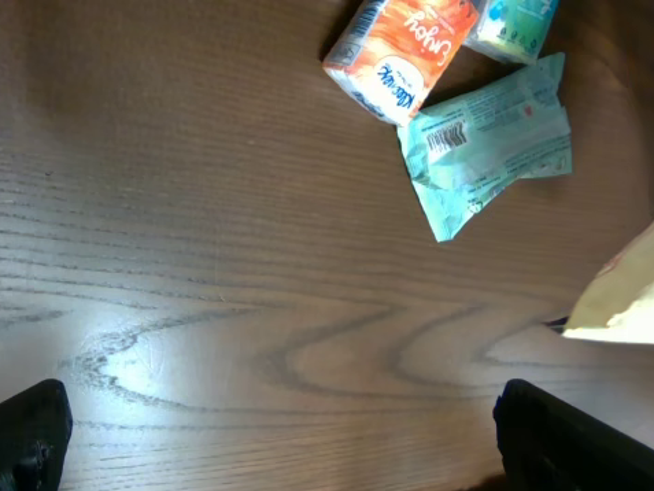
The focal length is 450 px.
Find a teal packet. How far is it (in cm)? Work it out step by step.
Position in the image: (487, 139)
Edges: (412, 184), (566, 119)
Apparent size = √((566 - 412)² + (184 - 119)²) = 167 px
Actual size ≈ 10.3 cm
Distance from the camera = focal length · actual size / apparent size = 450 · 10.3 / 167 = 27.8 cm
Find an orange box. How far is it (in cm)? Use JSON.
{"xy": [399, 43], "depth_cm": 21.8}
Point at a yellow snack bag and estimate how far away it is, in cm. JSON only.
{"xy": [646, 303], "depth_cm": 16.0}
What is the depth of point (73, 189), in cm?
21.2
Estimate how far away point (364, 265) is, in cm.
29.5
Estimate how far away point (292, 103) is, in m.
0.240
